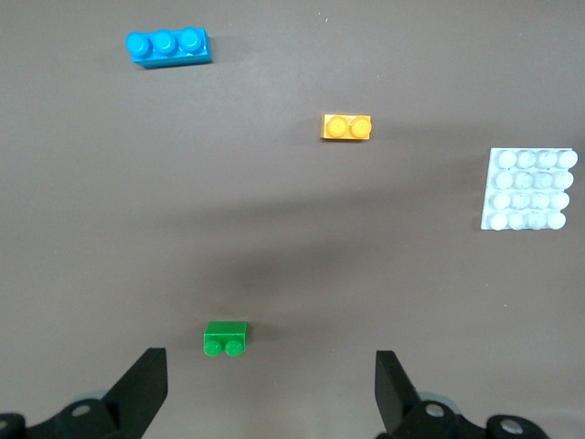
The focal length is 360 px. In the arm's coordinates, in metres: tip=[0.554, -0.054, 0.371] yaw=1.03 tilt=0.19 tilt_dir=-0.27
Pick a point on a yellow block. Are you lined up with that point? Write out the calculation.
Yellow block: pixel (342, 127)
Going straight down, the gripper lands at: (275, 197)
Gap right in the picture ≈ 0.091 m
Gap up in the picture ≈ 0.100 m
Picture right, in the arm's axes = (cos(yaw), sin(yaw)) = (cos(1.03), sin(1.03)) = (0.515, 0.857)
Picture up, in the arm's axes = (-sin(yaw), cos(yaw)) = (-0.857, 0.515)
Move = gap right × picture right + gap up × picture up = 0.091 × (0.515, 0.857) + 0.100 × (-0.857, 0.515) = (-0.039, 0.129) m
Target = tip + move = (0.554, -0.054) + (-0.039, 0.129) = (0.515, 0.075) m
Length of the move = √((-0.039)² + 0.129²) = 0.135 m
Lined up (within 0.02 m)? 0.135 ≥ 0.02, so no
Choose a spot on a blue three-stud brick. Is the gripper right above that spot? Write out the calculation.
Blue three-stud brick: pixel (163, 48)
Going straight down, the gripper lands at: (275, 197)
Gap right in the picture ≈ -0.127 m
Gap up in the picture ≈ 0.196 m
Picture right, in the arm's axes = (cos(yaw), sin(yaw)) = (cos(1.03), sin(1.03)) = (0.515, 0.857)
Picture up, in the arm's axes = (-sin(yaw), cos(yaw)) = (-0.857, 0.515)
Move = gap right × picture right + gap up × picture up = -0.127 × (0.515, 0.857) + 0.196 × (-0.857, 0.515) = (-0.233, -0.008) m
Target = tip + move = (0.554, -0.054) + (-0.233, -0.008) = (0.321, -0.062) m
Length of the move = √((-0.233)² + (-0.008)²) = 0.233 m
Lined up (within 0.02 m)? 0.233 ≥ 0.02, so no
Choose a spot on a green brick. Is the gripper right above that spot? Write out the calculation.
Green brick: pixel (224, 336)
Going straight down, the gripper lands at: (275, 197)
Gap right in the picture ≈ -0.085 m
Gap up in the picture ≈ -0.206 m
Picture right, in the arm's axes = (cos(yaw), sin(yaw)) = (cos(1.03), sin(1.03)) = (0.515, 0.857)
Picture up, in the arm's axes = (-sin(yaw), cos(yaw)) = (-0.857, 0.515)
Move = gap right × picture right + gap up × picture up = -0.085 × (0.515, 0.857) + (-0.206) × (-0.857, 0.515) = (0.133, -0.179) m
Target = tip + move = (0.554, -0.054) + (0.133, -0.179) = (0.687, -0.233) m
Length of the move = √(0.133² + (-0.179)²) = 0.223 m
Lined up (within 0.02 m)? 0.223 ≥ 0.02, so no
